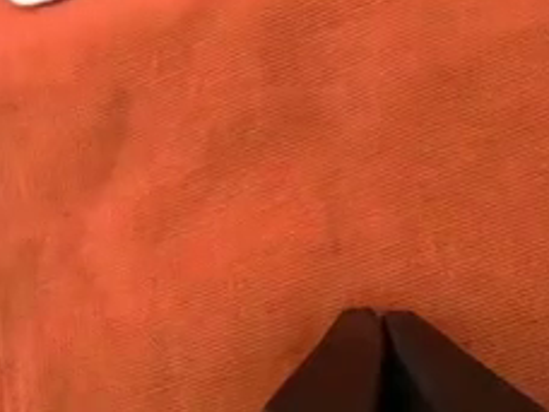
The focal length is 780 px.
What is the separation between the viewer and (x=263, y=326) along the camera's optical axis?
121 millimetres

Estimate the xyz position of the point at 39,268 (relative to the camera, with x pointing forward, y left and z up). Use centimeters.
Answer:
(13.3, 3.9, -1.1)

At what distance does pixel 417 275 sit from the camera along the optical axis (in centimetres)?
11.9

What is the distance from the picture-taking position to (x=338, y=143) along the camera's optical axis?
0.411ft

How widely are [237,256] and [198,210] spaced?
0.011 m

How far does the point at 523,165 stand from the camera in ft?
0.391

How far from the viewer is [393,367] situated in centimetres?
9.0

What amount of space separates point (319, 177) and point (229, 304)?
0.081ft

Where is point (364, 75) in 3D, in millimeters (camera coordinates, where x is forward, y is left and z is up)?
(126, -15, 21)

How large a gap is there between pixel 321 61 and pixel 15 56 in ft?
0.177

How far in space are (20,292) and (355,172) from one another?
6.0 centimetres

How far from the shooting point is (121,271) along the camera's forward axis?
0.129 metres

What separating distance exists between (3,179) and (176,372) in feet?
0.153

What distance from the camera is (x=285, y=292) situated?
122 millimetres

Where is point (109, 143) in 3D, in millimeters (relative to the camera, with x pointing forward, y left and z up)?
(134, 28, 11)

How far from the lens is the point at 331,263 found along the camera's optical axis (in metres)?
0.121

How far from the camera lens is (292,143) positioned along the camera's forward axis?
127 millimetres

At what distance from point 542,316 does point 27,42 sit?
98 millimetres
